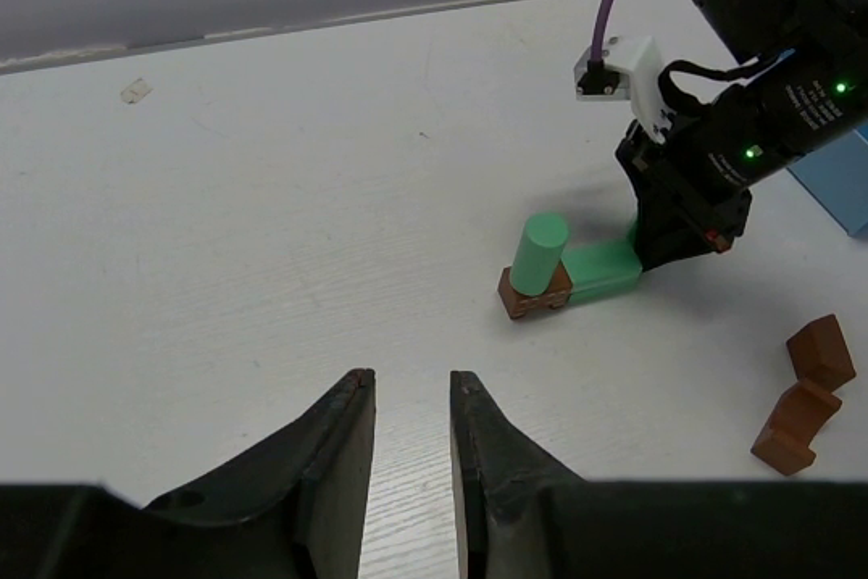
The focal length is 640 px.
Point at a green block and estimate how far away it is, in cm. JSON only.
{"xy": [604, 270], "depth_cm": 47.4}
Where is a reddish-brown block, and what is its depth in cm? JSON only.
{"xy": [805, 407], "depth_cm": 43.6}
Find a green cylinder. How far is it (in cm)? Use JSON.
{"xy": [544, 237], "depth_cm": 40.9}
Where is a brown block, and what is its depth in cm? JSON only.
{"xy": [820, 354], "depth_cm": 44.8}
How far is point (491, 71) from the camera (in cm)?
62.0
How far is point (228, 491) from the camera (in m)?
0.078
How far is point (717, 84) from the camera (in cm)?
63.8
